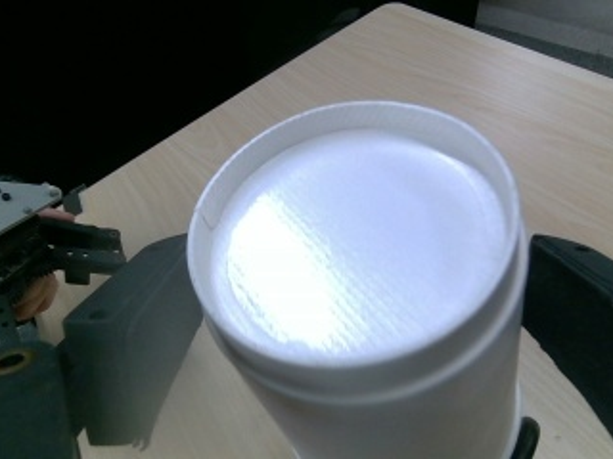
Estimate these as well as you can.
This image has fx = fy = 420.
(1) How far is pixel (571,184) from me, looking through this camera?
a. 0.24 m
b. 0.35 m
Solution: b. 0.35 m
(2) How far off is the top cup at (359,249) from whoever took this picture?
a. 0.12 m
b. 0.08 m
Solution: b. 0.08 m
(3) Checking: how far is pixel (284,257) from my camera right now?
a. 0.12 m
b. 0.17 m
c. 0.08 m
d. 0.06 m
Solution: c. 0.08 m
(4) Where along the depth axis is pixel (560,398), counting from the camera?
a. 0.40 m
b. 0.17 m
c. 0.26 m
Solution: c. 0.26 m
